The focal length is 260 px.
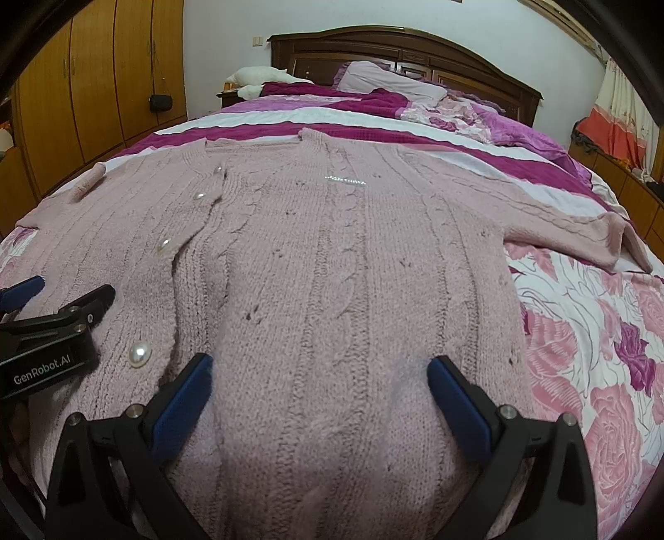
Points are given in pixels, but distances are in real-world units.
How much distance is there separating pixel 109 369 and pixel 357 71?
186.4 cm

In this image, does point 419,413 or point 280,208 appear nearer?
point 419,413

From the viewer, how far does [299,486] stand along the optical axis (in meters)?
0.065

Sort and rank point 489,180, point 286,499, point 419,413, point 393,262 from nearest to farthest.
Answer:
point 286,499, point 419,413, point 393,262, point 489,180

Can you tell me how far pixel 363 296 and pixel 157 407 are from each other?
10.0cm

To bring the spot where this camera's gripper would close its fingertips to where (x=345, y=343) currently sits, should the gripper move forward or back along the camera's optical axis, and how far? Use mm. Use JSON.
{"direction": "back", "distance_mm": 25}

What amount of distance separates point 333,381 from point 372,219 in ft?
0.378

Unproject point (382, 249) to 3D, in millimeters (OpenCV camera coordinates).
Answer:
(37, -20, 145)

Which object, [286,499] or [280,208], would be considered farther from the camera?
[280,208]

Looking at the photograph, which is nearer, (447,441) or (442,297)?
(447,441)

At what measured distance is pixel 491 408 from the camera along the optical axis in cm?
6.0

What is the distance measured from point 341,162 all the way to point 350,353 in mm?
232

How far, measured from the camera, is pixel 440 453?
0.231 feet

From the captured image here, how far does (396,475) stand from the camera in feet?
0.224

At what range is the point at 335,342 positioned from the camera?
0.105 m

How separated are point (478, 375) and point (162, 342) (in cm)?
14.4

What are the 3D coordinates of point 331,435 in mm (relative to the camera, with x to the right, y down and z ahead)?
(4, 53, 78)

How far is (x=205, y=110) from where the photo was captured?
177.3 cm

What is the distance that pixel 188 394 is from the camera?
0.241 feet

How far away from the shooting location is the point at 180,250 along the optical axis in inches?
5.49

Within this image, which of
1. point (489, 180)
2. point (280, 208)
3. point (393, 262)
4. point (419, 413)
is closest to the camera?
point (419, 413)

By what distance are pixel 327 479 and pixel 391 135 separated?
44.9cm

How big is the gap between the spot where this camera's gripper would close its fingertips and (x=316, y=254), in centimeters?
5.4

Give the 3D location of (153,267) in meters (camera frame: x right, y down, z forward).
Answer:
(-0.099, -0.010, 0.128)

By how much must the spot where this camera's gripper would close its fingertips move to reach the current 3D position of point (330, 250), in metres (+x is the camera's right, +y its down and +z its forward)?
(0.005, -0.055, 0.014)

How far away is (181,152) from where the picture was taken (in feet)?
0.960

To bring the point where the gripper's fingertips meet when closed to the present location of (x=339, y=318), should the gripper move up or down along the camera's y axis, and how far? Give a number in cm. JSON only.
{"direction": "up", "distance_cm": 2.1}
